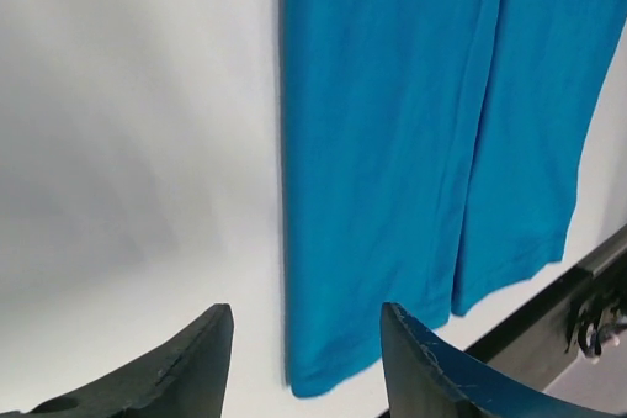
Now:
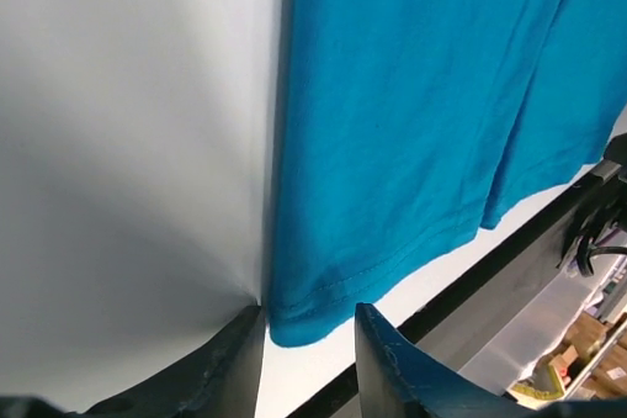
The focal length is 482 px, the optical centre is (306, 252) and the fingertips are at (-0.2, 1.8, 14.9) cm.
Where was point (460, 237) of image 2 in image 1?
[433, 321]
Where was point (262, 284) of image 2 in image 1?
[282, 357]
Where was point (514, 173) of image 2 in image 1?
[473, 274]
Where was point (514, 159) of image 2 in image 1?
[468, 265]
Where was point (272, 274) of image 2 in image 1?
[288, 346]
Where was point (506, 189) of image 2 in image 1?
[468, 287]
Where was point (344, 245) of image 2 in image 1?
[335, 329]
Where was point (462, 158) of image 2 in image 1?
[422, 267]
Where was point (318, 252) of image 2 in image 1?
[320, 329]
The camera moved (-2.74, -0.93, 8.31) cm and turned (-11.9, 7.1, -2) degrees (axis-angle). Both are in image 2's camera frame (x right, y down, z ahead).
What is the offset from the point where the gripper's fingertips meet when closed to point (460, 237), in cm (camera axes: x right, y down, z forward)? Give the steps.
Same point in image 1: (433, 321)
Lens distortion: small
With the camera's turn undone = (433, 321) rotated by (11.9, -7.1, 2) degrees = (369, 223)
Disparity in x = 369 − 460 = -91 px
Pixels from centre = 369 − 306 = 63 px
Depth = (focal length × move right − pixels from centre × move ahead) / disparity = (482 × (-2.74) − 63 × 8.31) / (-91) = (-1320.68 − 523.53) / (-91) = -1844.21 / (-91) = 20.3 cm
Right of the camera = (x − centre x) × depth / focal length = (460 − 306) × 20.3 / 482 = 6.5 cm
Down from the camera = (y − centre y) × depth / focal length = (237 − 252) × 20.3 / 482 = -0.6 cm
Offset = (right, down, depth) − fingertips = (6.5, -0.6, 20.3) − (-0.2, 1.8, 14.9) = (6.7, -2.4, 5.4) cm
Between the fingers? no
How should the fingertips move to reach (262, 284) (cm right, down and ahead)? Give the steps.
Same point in image 1: (282, 357)
Lens distortion: small
With the camera's turn undone = (282, 357) rotated by (11.9, -7.1, 2) degrees = (221, 254)
Disparity in x = 221 − 262 = -41 px
Pixels from centre = 221 − 306 = -85 px
Depth = (focal length × move right − pixels from centre × move ahead) / disparity = (482 × (-2.74) − (-85) × 8.31) / (-41) = (-1320.68 − (-706.35)) / (-41) = -614.33 / (-41) = 15.0 cm
Right of the camera = (x − centre x) × depth / focal length = (262 − 306) × 15.0 / 482 = -1.4 cm
Down from the camera = (y − centre y) × depth / focal length = (284 − 252) × 15.0 / 482 = 1.0 cm
Offset = (right, down, depth) − fingertips = (-1.4, 1.0, 15.0) − (-0.2, 1.8, 14.9) = (-1.2, -0.8, 0.1) cm
Between the fingers? maybe
